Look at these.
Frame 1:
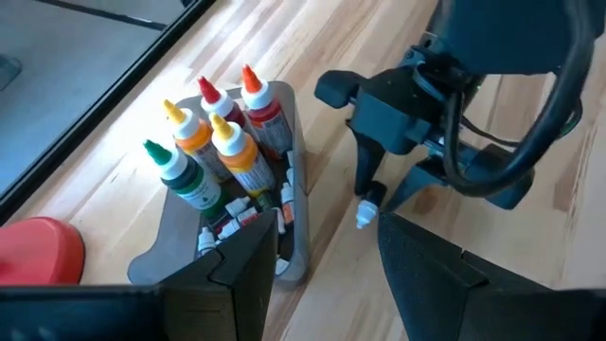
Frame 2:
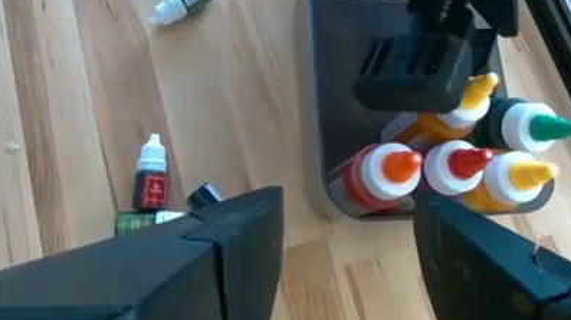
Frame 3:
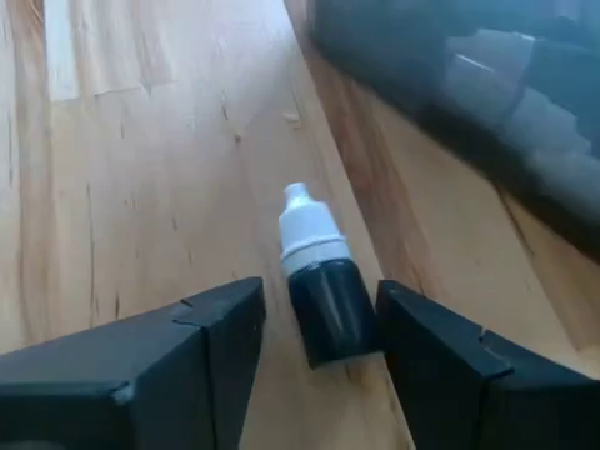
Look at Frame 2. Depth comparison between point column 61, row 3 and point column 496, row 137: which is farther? point column 61, row 3
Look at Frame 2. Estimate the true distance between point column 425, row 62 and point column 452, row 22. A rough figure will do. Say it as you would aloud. three centimetres
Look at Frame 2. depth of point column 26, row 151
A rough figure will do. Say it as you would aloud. thirty centimetres
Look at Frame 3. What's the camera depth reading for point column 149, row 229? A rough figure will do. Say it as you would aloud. twelve centimetres
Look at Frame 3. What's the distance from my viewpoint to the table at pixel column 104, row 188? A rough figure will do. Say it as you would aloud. twelve centimetres
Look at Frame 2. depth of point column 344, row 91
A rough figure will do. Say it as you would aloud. twenty-nine centimetres
